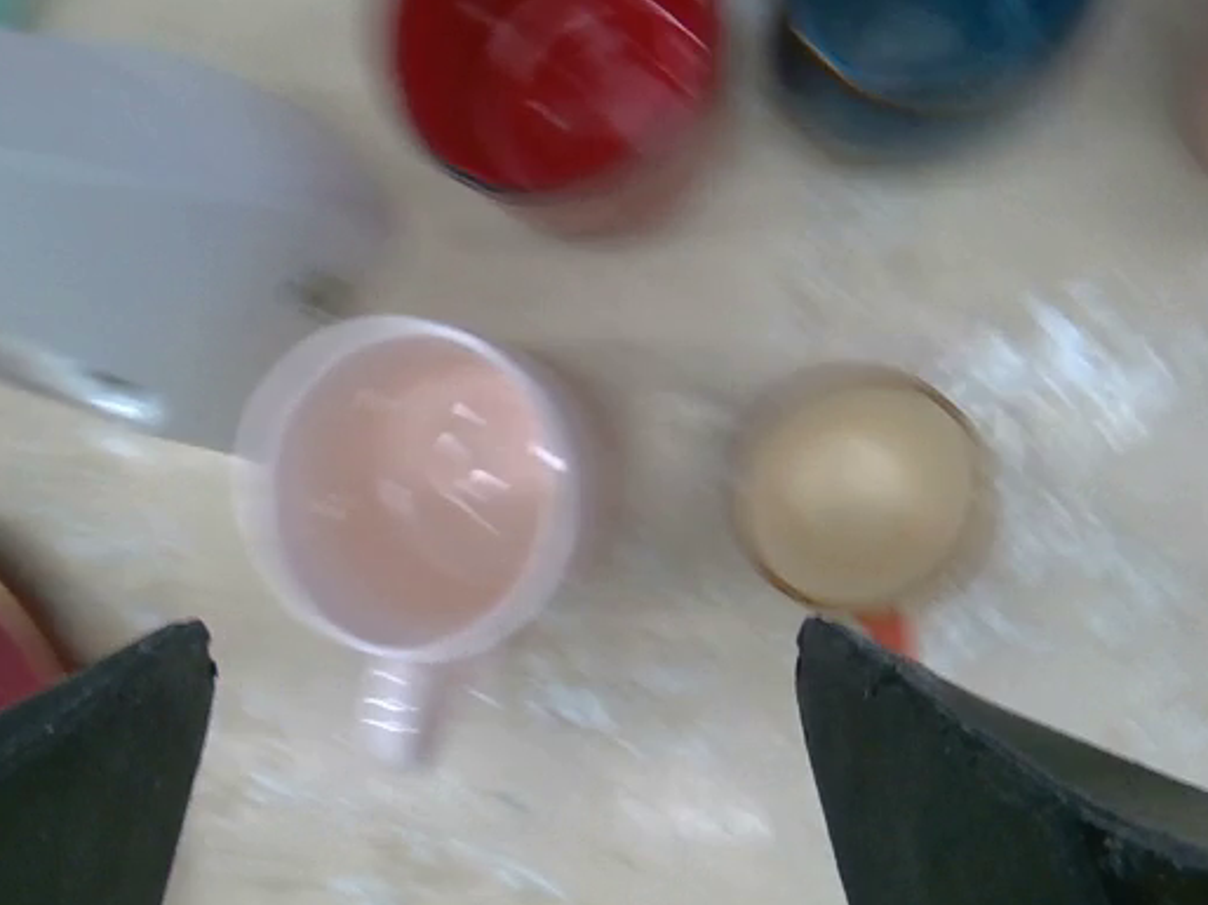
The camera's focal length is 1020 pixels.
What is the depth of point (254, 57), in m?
0.360
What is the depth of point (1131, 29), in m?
0.290
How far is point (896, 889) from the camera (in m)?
0.110
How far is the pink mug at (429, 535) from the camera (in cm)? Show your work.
Real span ≈ 9.7 cm
Opposite edges: (256, 393), (530, 618)
Apparent span = √((530 − 256)² + (618 − 393)²) = 355 px
Depth = focal length × real span / apparent span = 1020 × 9.7 / 355 = 27.9 cm
